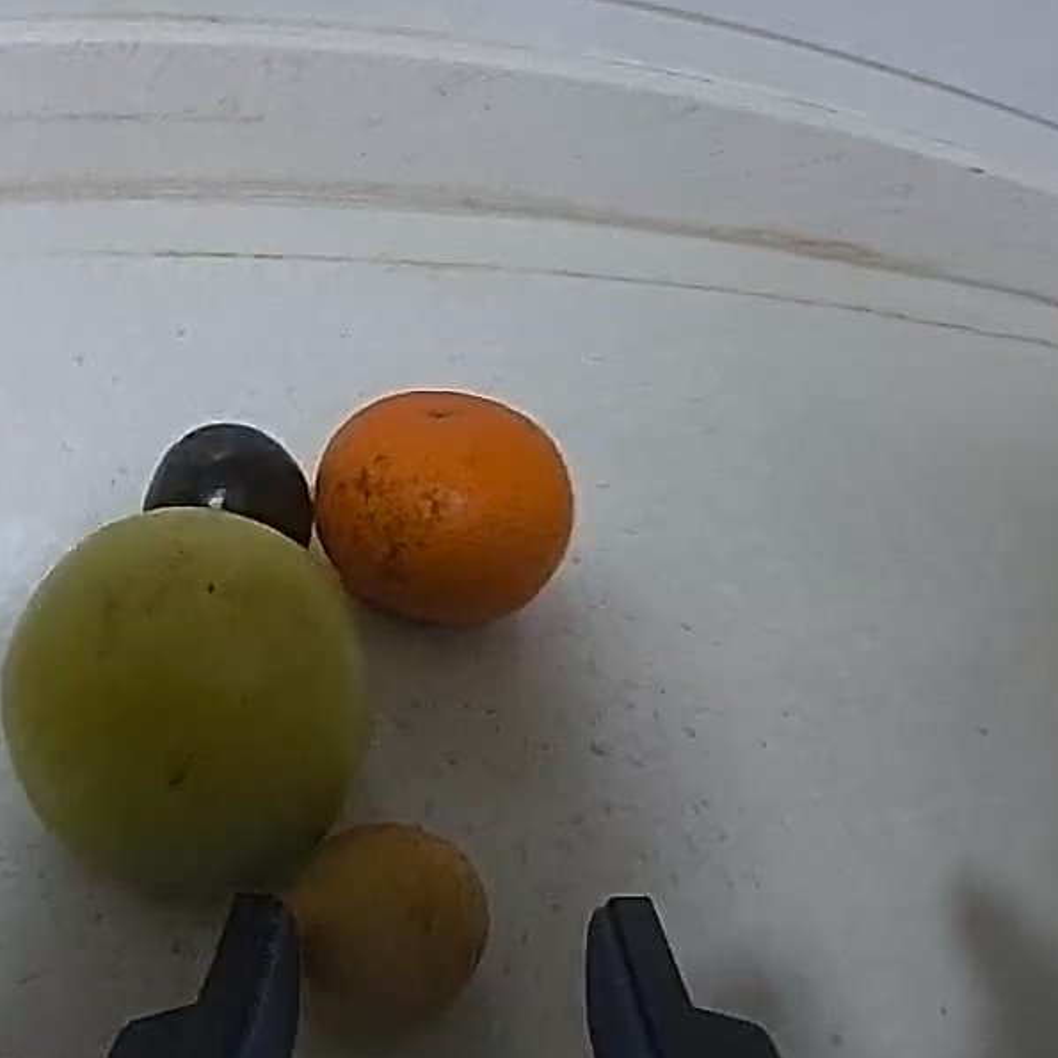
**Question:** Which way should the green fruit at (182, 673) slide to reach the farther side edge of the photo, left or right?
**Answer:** right

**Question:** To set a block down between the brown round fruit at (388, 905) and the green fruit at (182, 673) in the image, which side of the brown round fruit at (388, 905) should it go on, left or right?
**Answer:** left

